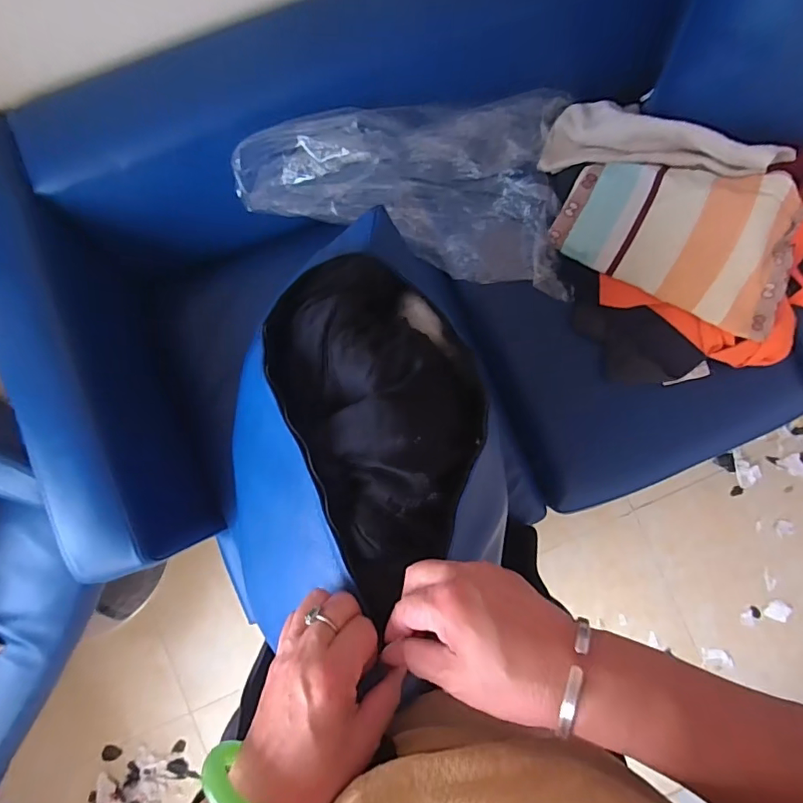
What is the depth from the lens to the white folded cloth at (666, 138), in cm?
78.1
